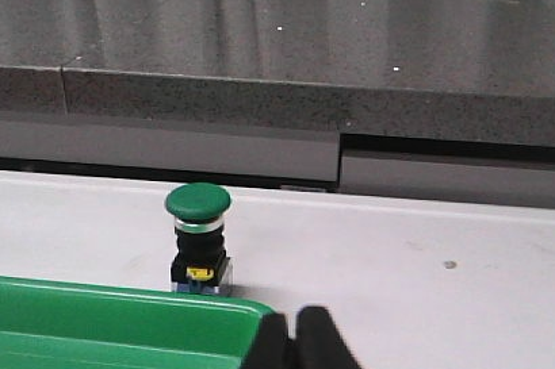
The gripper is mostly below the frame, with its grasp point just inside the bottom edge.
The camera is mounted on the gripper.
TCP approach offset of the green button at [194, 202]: 26 centimeters
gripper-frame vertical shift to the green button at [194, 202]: 8 centimeters down
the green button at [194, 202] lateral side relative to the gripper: left
